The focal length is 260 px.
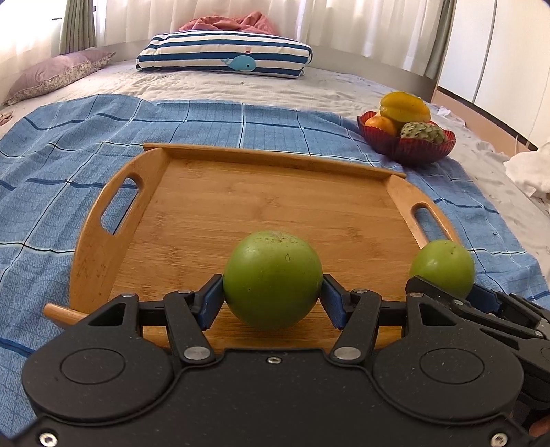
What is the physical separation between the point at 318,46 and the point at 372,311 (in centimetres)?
158.9

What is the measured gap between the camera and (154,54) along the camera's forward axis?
80.3 cm

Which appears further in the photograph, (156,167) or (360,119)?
(360,119)

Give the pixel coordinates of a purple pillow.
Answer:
(51, 74)

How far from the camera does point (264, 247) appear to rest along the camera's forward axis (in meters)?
0.13

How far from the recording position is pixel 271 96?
651 millimetres

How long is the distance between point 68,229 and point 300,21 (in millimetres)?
1515

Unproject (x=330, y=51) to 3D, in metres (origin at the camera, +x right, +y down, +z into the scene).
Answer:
(0.337, -0.992, 1.285)

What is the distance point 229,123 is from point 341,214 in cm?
27.3

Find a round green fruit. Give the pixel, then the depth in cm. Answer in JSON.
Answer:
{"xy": [273, 279], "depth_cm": 12.1}

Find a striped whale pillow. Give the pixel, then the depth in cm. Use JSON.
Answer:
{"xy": [223, 51], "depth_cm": 81.8}

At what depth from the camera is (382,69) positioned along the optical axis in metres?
1.35

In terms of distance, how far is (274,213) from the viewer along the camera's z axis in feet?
0.86

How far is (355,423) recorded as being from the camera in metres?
0.04

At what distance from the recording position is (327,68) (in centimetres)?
135.5

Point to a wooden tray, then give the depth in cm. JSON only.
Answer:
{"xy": [261, 203], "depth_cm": 27.2}

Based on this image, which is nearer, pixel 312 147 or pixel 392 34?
pixel 312 147

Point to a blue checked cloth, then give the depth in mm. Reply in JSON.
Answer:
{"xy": [69, 144], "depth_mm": 314}

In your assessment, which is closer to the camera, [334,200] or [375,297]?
[375,297]

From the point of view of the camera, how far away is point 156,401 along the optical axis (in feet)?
0.13

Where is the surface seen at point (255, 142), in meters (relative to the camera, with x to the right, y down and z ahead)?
(-0.031, -0.117, 0.393)

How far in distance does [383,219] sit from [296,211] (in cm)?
10.7
